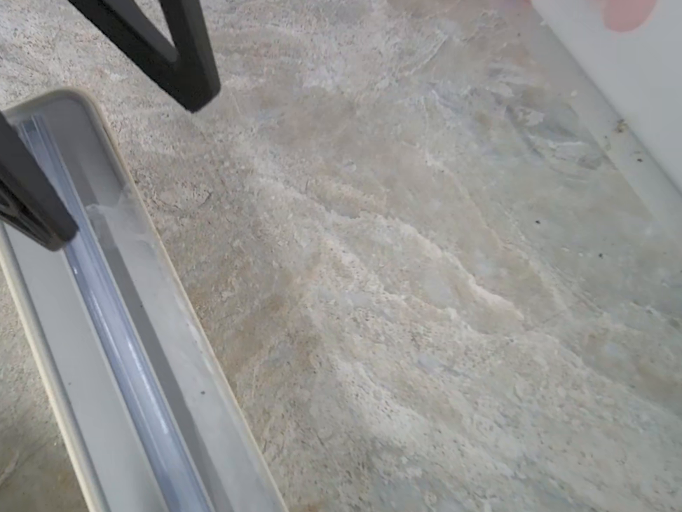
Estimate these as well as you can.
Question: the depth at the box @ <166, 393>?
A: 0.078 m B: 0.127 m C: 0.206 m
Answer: B

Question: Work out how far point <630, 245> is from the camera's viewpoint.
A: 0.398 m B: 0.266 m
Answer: B

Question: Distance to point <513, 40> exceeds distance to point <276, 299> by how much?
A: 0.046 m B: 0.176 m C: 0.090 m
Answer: C

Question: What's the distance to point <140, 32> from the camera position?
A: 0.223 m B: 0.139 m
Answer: B

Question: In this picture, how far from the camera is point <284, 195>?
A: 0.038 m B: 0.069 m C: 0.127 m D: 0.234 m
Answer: D

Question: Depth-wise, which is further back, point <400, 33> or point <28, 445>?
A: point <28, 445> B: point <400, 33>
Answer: B

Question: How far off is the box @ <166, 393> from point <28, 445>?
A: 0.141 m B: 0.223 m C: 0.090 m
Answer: C

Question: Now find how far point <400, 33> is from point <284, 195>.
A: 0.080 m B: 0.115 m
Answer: B

